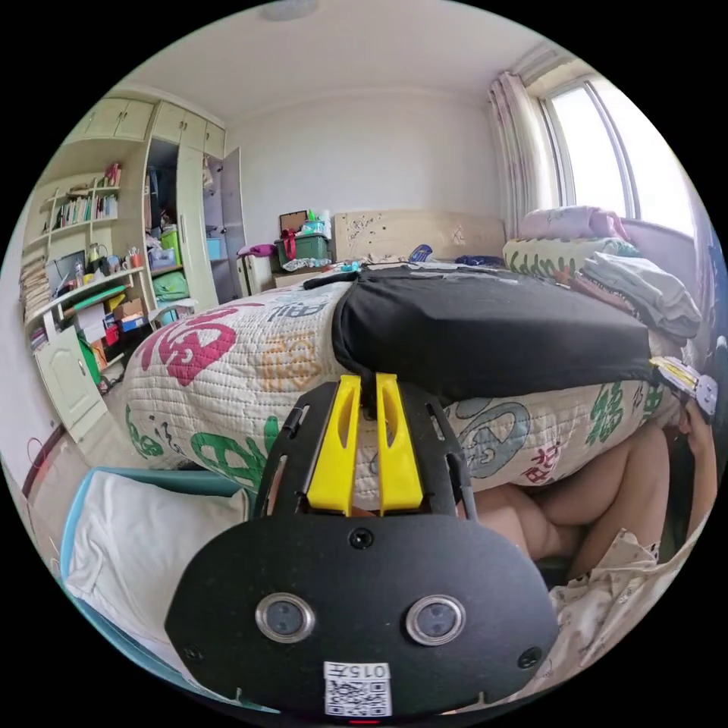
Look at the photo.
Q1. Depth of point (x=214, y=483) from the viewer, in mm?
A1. 560

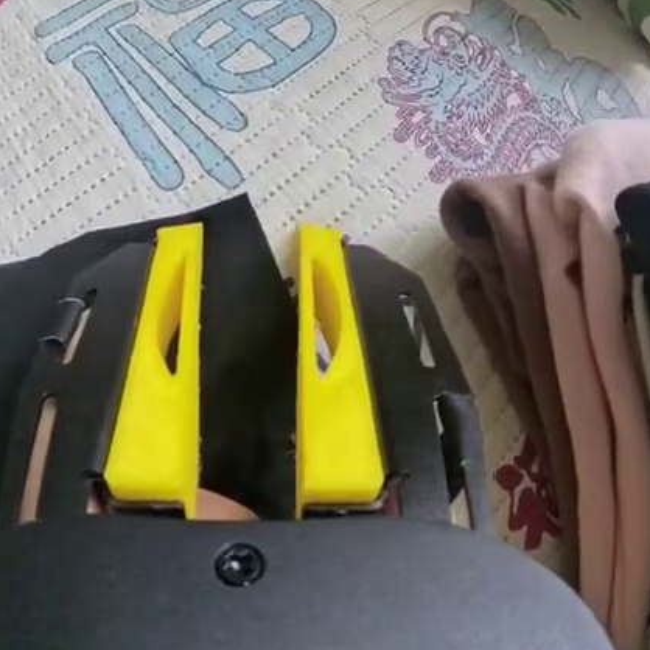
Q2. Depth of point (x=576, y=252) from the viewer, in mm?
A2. 272

